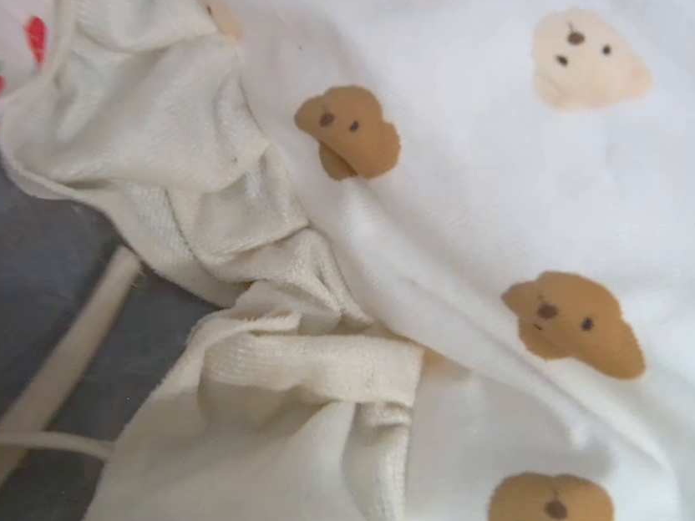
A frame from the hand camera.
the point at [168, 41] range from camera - 185 millimetres
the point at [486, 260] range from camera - 162 millimetres
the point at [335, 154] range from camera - 175 millimetres
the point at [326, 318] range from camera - 177 millimetres
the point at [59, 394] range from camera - 161 millimetres
